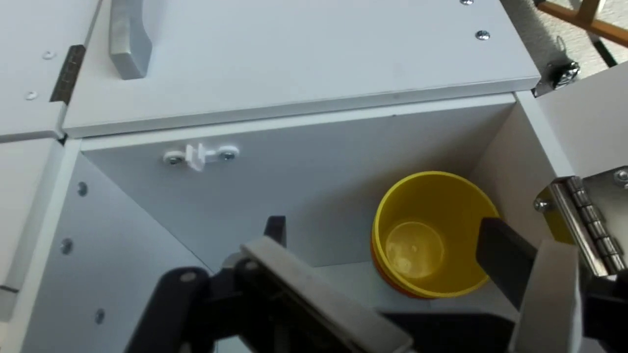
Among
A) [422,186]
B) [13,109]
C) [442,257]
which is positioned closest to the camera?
[13,109]

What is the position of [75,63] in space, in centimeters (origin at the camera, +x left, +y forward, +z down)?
(14.5, 21.7, -7.0)

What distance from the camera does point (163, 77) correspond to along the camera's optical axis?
0.21 meters

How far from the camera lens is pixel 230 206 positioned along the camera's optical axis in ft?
0.92

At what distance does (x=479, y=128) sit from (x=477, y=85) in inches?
1.31

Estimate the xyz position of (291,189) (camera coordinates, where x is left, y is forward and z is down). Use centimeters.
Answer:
(1.8, 26.5, 0.8)

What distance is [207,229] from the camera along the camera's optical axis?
31.5 cm

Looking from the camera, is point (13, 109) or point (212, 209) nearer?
point (13, 109)

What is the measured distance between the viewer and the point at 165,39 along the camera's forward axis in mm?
222

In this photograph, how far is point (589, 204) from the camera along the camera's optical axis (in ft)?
0.56

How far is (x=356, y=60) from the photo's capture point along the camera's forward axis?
20.5 centimetres

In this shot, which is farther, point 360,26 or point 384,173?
point 384,173

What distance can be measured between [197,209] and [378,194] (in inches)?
5.59

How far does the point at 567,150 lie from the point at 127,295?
27.2 cm

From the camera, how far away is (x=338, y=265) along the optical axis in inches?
17.53

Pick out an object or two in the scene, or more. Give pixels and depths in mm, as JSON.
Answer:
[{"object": "hinge", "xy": [581, 220], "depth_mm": 171}, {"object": "yellow cup", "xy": [417, 245], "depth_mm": 283}]

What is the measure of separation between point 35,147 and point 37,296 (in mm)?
77

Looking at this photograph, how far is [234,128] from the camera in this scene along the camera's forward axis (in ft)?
0.66
